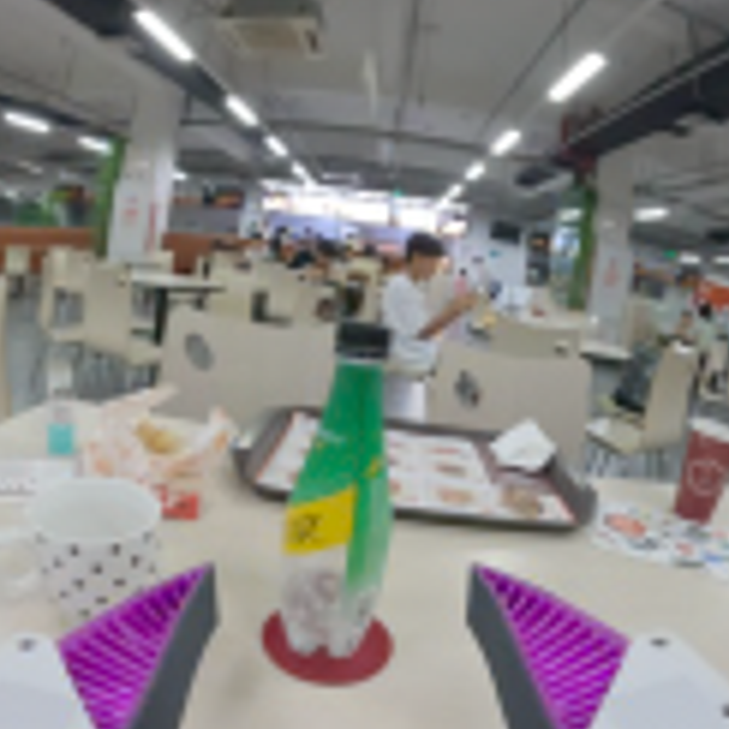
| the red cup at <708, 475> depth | 55.3 centimetres |
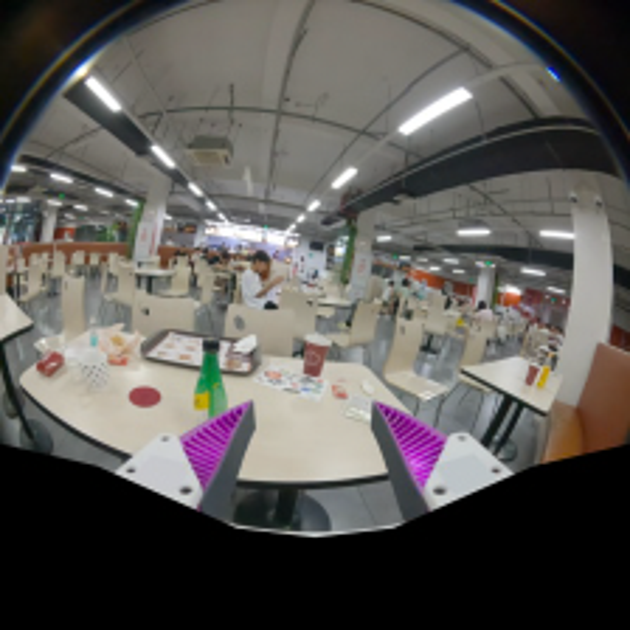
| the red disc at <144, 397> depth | 45.1 centimetres |
